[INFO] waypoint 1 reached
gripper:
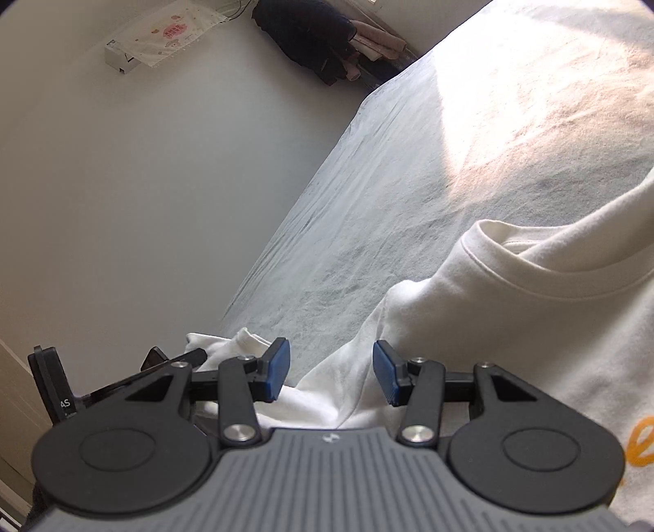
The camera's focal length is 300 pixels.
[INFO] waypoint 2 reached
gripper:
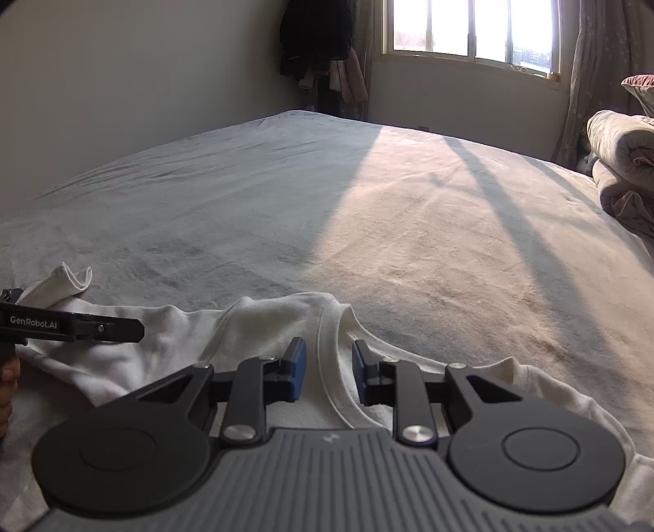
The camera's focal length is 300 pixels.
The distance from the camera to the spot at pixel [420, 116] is 204.5 cm.
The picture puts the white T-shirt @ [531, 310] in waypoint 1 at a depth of 10.8 cm.
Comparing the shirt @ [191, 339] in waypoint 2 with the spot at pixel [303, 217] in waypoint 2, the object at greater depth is the spot at pixel [303, 217] in waypoint 2.
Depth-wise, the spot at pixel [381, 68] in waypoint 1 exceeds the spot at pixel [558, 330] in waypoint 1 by 190.6 cm.
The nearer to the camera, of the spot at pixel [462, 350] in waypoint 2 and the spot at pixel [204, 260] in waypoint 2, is the spot at pixel [462, 350] in waypoint 2.
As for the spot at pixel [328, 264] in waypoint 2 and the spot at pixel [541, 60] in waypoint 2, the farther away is the spot at pixel [541, 60] in waypoint 2.
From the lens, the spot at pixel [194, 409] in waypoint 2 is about 6.5 cm away.
